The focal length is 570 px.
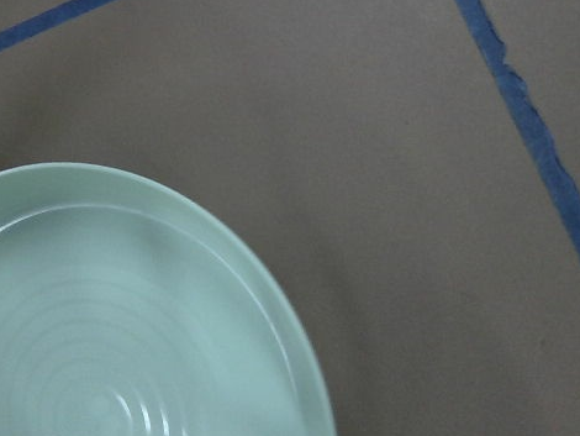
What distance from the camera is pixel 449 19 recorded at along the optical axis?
0.25 m

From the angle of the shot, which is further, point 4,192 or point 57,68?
point 57,68

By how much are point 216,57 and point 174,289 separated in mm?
109

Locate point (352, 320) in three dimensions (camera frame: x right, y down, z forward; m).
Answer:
(0.025, 0.041, 0.236)

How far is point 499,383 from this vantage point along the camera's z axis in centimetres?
22.7

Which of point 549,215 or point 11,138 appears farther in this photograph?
point 11,138

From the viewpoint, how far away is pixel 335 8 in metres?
0.26

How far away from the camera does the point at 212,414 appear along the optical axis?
0.22m

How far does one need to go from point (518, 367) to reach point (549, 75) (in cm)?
11.7

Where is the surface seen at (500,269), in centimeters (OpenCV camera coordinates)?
(8.2, 2.0, 23.2)

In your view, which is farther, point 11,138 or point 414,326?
point 11,138

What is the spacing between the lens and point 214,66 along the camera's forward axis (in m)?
0.26

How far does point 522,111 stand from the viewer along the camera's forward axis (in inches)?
9.43

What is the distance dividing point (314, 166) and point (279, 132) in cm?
2.2

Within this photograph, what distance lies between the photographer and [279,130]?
9.92 inches

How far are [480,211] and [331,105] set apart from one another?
76 mm

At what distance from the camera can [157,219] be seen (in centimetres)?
23.2

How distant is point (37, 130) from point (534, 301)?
0.23 m

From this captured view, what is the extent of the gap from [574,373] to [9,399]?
0.22 metres

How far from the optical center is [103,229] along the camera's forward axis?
0.23 m

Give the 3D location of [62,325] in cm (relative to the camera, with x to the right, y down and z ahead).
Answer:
(-9.3, 4.4, 23.2)
